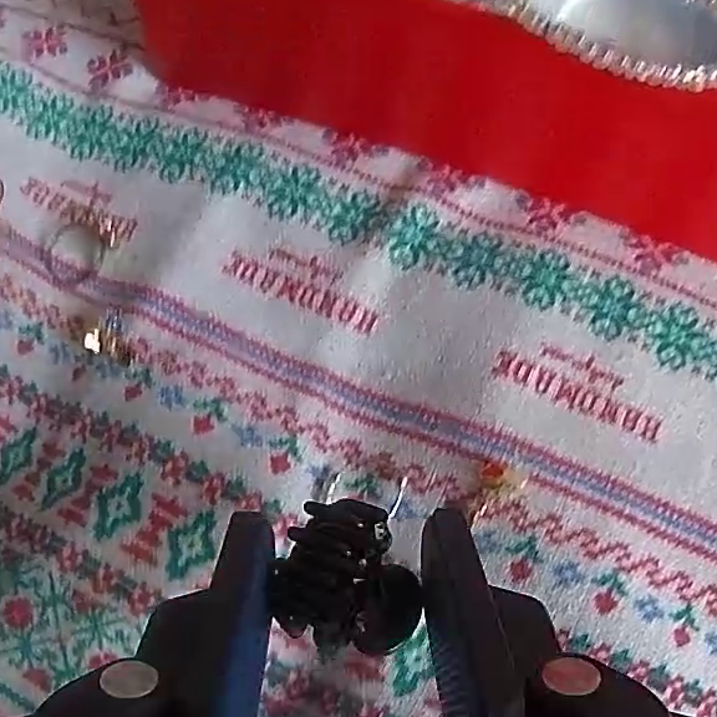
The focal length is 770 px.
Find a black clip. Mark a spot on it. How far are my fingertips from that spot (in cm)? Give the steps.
Where the fingertips would meet: at (356, 549), depth ≈ 12.9 cm
Black clip: at (342, 573), depth ≈ 10.8 cm
Ahead = object depth − fingertip depth = 10.8 − 12.9 = -2.1 cm
Right of the fingertips ≈ -0.2 cm
Down from the fingertips ≈ -0.2 cm
Distance = √(ahead² + right² + down²) = √((-2.1)² + (-0.2)² + (-0.2)²) = 2.1 cm
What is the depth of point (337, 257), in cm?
19.0
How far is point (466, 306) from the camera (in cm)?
18.1
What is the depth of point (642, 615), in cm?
14.3
